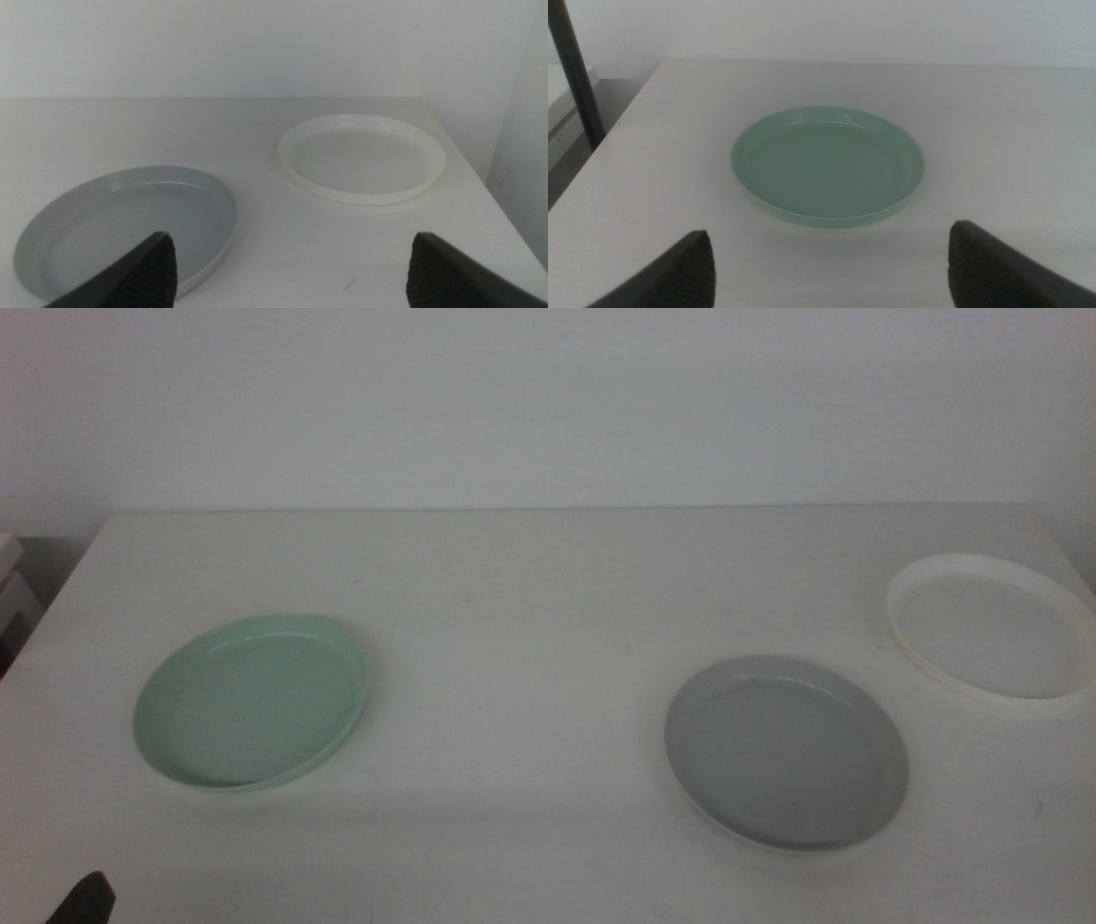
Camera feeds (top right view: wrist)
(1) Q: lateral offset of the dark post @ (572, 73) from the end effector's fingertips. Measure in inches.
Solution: left by 9.3
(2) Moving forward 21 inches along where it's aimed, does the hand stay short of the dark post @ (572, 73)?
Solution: Nope.
